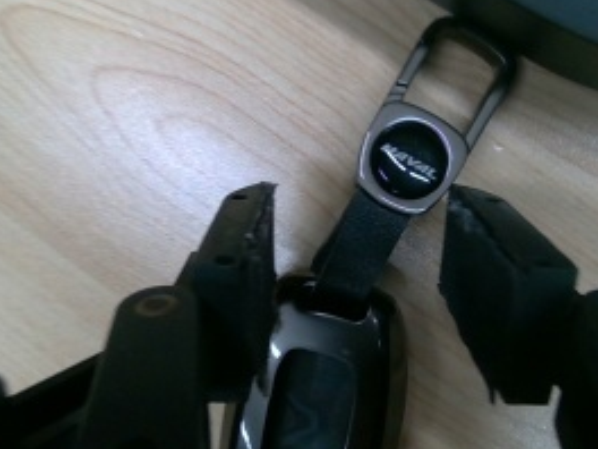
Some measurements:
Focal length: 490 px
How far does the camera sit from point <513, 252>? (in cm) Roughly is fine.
7 centimetres

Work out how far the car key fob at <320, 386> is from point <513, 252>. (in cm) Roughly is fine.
6 centimetres

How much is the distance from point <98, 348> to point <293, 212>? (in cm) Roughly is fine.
7 centimetres

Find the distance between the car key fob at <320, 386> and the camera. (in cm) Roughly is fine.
11 centimetres

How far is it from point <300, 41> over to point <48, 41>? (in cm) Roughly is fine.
7 centimetres

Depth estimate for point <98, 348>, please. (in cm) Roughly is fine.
14 centimetres

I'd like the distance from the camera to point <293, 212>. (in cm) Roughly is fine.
12 centimetres

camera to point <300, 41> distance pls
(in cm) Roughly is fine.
11 centimetres

